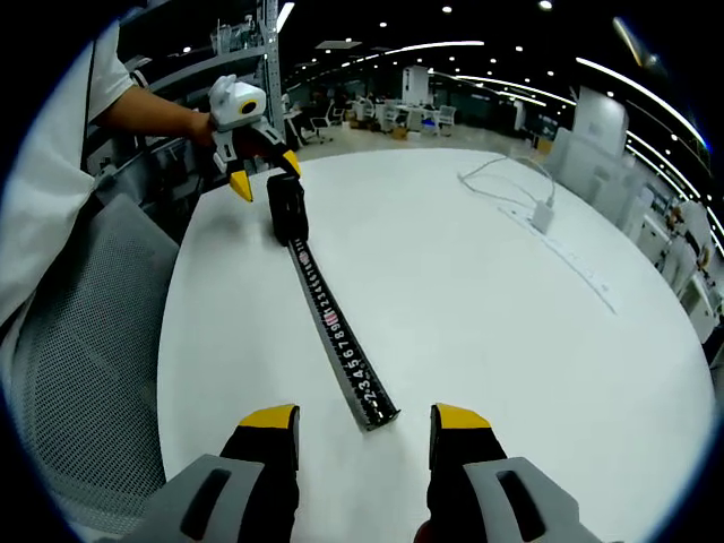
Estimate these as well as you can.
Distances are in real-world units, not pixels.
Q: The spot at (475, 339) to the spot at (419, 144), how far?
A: ~362.5 cm
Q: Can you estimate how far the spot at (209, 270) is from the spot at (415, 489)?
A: ~32.1 cm
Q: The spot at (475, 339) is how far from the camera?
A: ~20.6 cm
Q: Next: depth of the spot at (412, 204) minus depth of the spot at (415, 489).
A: ~26.3 cm
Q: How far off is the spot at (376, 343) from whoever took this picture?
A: ~20.5 cm
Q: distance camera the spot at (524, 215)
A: ~39.4 cm
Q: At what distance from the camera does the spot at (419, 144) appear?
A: ~302.8 cm
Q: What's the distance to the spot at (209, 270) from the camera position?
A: ~26.5 cm
